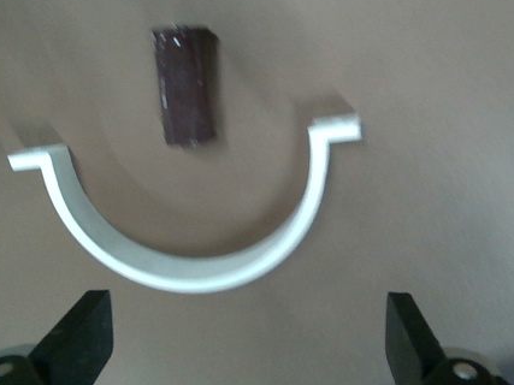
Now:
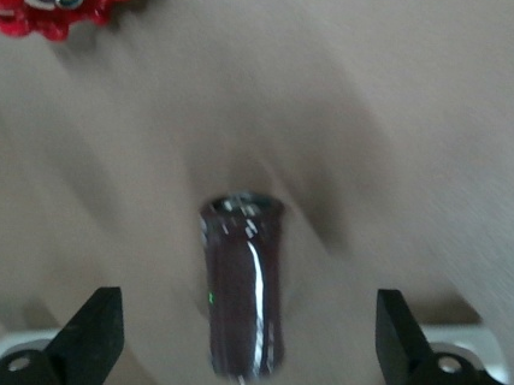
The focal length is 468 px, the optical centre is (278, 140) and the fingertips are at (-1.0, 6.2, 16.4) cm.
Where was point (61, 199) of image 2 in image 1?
[60, 47]
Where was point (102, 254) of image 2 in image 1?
[91, 88]
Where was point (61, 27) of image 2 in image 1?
out of view
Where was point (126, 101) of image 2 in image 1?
out of view
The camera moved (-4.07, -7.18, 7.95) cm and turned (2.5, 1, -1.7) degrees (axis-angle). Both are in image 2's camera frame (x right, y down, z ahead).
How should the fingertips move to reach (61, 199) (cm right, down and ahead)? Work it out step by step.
Same point in image 1: (60, 47)
Lens distortion: small
With the camera's turn undone = (60, 47) rotated by (-2.5, -1, 1.7) degrees = (54, 61)
Shift in y = 61 - 199 = -138 px
Pixels from centre = 61 - 140 = -79 px
Depth = (focal length * move down - pixels from centre * move ahead) / shift = (468 * (-7.18) - (-79) * 7.95) / (-138) = (-3360.24 - (-628.05)) / (-138) = -2732.19 / (-138) = 19.8 cm
Right of the camera = (x - centre x) * depth / focal length = (61 - 278) * 19.8 / 468 = -9.2 cm
Down from the camera = (y - centre y) * depth / focal length = (199 - 140) * 19.8 / 468 = 2.5 cm
From the fingertips = (right, down, depth) - fingertips = (-9.2, 2.5, 19.8) - (-1.0, 6.2, 16.4) = (-8.2, -3.7, 3.4) cm
Between the fingers? no
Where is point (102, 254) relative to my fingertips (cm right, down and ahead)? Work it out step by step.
Same point in image 1: (91, 88)
Lens distortion: small
With the camera's turn undone = (91, 88) rotated by (-2.5, -1, 1.7) degrees = (84, 103)
Shift in y = 103 - 254 = -151 px
Pixels from centre = 103 - 140 = -37 px
Depth = (focal length * move down - pixels from centre * move ahead) / shift = (468 * (-7.18) - (-37) * 7.95) / (-151) = (-3360.24 - (-294.15)) / (-151) = -3066.09 / (-151) = 20.3 cm
Right of the camera = (x - centre x) * depth / focal length = (102 - 278) * 20.3 / 468 = -7.6 cm
Down from the camera = (y - centre y) * depth / focal length = (254 - 140) * 20.3 / 468 = 4.9 cm
From the fingertips = (right, down, depth) - fingertips = (-7.6, 4.9, 20.3) - (-1.0, 6.2, 16.4) = (-6.6, -1.3, 3.9) cm
Between the fingers? no
